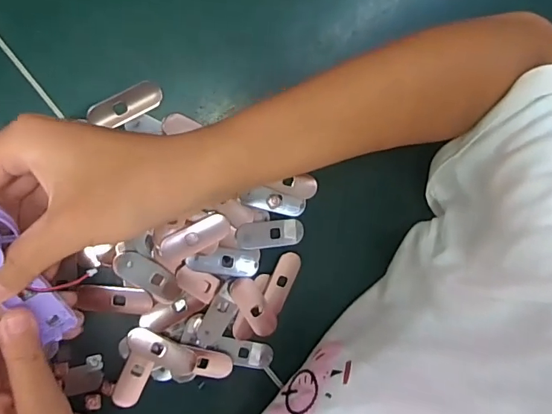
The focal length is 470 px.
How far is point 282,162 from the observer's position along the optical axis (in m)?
0.252

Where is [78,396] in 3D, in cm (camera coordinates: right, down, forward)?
(-13.4, 12.9, 31.6)

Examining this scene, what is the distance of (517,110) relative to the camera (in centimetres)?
26.6

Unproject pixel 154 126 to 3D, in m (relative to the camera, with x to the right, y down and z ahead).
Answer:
(-0.081, -0.054, 0.309)

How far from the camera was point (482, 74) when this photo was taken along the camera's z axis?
27.0 cm

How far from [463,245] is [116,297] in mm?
227

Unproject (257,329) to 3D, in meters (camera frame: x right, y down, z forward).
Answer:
(-0.013, 0.089, 0.338)

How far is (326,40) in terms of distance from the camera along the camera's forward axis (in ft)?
1.124

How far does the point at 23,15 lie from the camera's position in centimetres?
28.9

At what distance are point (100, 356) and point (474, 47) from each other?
304 millimetres

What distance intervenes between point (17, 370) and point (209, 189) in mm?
137

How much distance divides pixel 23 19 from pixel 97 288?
0.583 ft

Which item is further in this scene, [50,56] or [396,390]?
[50,56]

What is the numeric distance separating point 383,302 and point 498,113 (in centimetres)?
14.4

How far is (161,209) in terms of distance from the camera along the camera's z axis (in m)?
0.218

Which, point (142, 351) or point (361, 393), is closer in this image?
point (361, 393)

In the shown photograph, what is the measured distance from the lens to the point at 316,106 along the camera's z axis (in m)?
0.249

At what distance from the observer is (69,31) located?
0.974 feet

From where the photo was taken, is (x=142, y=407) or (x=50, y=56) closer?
(x=50, y=56)

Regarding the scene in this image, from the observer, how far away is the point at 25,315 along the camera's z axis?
9.58 inches

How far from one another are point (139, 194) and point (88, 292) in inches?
5.50

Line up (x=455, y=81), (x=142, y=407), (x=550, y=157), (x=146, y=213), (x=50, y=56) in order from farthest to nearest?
(x=142, y=407) → (x=50, y=56) → (x=455, y=81) → (x=550, y=157) → (x=146, y=213)

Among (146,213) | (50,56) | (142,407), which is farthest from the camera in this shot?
(142,407)
